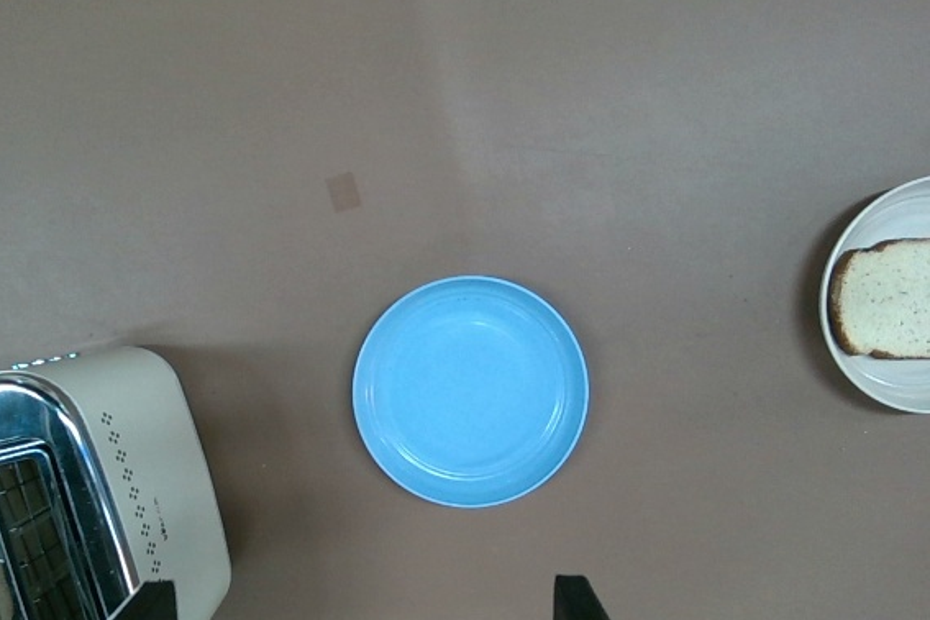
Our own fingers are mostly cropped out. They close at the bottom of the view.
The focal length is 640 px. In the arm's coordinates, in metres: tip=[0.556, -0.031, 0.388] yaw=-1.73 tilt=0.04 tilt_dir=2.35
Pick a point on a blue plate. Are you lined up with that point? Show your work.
Blue plate: pixel (473, 369)
Going straight down, the gripper lands at: (410, 369)
Gap right in the picture ~ 0.054 m
Gap up in the picture ~ -0.001 m
Picture right, in the arm's axes = (cos(yaw), sin(yaw)) = (cos(-1.73), sin(-1.73)) = (-0.159, -0.987)
Picture up, in the arm's axes = (-sin(yaw), cos(yaw)) = (0.987, -0.159)
Move = gap right * picture right + gap up * picture up = 0.054 * (-0.159, -0.987) + (-0.001) * (0.987, -0.159) = (-0.010, -0.053) m
New position = tip + move = (0.556, -0.031) + (-0.010, -0.053) = (0.546, -0.084) m
Length of the move = sqrt((-0.010)**2 + (-0.053)**2) = 0.054 m
Lined up (within 0.02 m)? 0.054 >= 0.02, so no
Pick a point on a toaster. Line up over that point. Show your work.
Toaster: pixel (74, 458)
Going straight down, the gripper lands at: (410, 369)
Gap right in the picture ~ -0.199 m
Gap up in the picture ~ -0.026 m
Picture right, in the arm's axes = (cos(yaw), sin(yaw)) = (cos(-1.73), sin(-1.73)) = (-0.159, -0.987)
Picture up, in the arm's axes = (-sin(yaw), cos(yaw)) = (0.987, -0.159)
Move = gap right * picture right + gap up * picture up = -0.199 * (-0.159, -0.987) + (-0.026) * (0.987, -0.159) = (0.006, 0.201) m
New position = tip + move = (0.556, -0.031) + (0.006, 0.201) = (0.562, 0.170) m
Length of the move = sqrt(0.006**2 + 0.201**2) = 0.201 m
Lined up already (within 0.02 m)? 0.201 >= 0.02, so no
